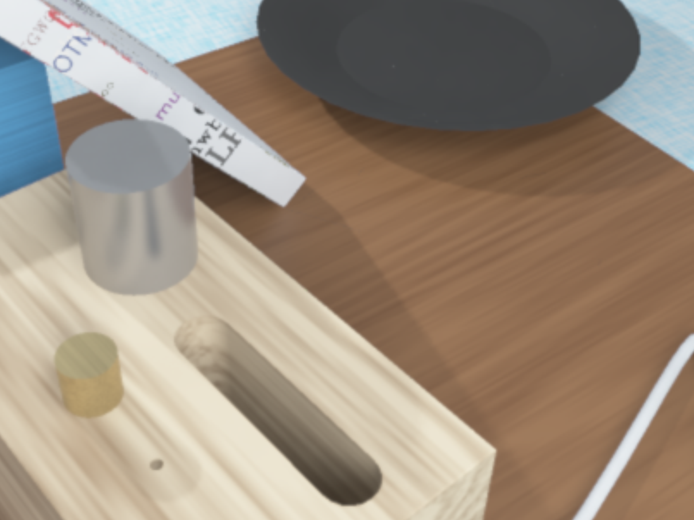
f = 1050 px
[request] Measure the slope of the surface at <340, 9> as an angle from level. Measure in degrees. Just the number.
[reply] 20
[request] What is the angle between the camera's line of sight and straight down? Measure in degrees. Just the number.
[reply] 47
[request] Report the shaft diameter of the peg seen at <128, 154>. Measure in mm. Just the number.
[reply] 41
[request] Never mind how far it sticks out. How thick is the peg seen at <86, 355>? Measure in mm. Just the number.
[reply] 19
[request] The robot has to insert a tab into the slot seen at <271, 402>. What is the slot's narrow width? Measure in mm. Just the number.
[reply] 20
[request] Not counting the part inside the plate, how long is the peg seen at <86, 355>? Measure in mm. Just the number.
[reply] 18
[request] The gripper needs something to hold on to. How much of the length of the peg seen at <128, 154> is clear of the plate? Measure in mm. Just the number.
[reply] 45
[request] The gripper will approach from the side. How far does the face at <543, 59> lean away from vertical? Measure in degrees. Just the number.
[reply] 88
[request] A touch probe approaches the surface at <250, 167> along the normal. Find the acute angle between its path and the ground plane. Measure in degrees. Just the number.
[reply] 0
